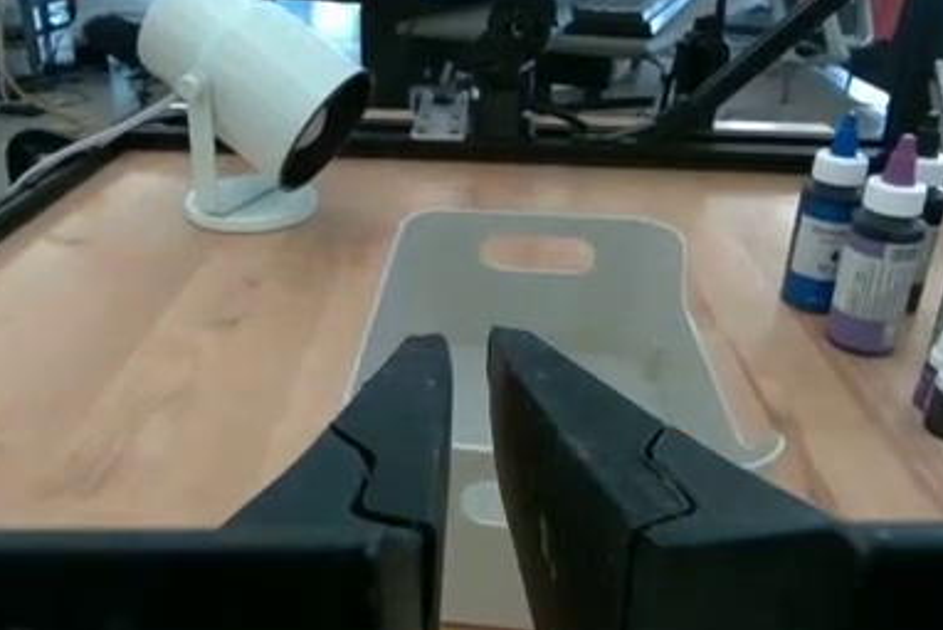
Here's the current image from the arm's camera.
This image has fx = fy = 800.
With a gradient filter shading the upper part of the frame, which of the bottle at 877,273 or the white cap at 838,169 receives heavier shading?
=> the white cap
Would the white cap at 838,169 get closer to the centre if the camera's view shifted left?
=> no
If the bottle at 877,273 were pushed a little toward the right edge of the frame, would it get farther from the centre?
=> yes
